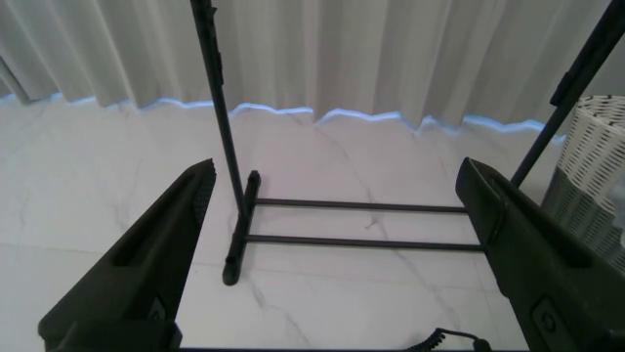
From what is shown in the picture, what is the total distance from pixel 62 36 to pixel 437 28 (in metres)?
1.435

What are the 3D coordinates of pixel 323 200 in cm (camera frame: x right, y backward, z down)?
(4.1, -102.6, 8.0)

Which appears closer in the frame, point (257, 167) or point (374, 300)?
point (374, 300)

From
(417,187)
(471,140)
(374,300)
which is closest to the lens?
(374,300)

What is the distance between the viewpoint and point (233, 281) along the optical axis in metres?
0.793

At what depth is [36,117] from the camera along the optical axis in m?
1.338

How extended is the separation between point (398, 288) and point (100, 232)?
84.8cm

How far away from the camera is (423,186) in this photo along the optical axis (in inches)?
42.69

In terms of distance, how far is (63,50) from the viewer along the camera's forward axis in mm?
1288

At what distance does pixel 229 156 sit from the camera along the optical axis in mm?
707

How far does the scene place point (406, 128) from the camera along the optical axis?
1.360m

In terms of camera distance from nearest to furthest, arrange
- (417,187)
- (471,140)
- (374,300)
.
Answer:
1. (374,300)
2. (417,187)
3. (471,140)

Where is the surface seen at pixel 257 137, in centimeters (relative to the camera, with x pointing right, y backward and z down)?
(-21.6, -127.9, -15.6)

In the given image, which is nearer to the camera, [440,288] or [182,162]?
[440,288]

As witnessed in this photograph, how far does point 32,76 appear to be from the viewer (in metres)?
1.361

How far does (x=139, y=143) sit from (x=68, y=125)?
0.356 metres

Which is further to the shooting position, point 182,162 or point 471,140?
point 471,140

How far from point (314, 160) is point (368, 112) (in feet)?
1.283

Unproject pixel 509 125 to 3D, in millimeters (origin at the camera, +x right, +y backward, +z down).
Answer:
(856, -1358, -218)

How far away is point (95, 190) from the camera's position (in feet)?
3.382

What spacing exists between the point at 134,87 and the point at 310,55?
30.58 inches

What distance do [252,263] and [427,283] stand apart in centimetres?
45.9

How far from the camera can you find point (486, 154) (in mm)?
1233
